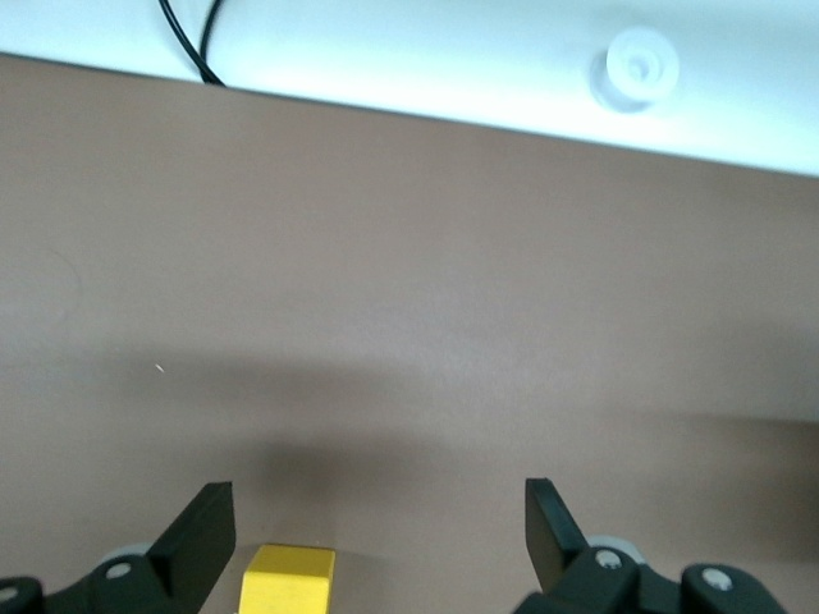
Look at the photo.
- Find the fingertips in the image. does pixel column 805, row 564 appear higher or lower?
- lower
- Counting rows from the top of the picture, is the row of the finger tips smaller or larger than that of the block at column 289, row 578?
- smaller
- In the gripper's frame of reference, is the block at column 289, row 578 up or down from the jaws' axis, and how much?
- down: 0.109 m
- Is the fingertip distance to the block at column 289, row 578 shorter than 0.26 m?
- yes
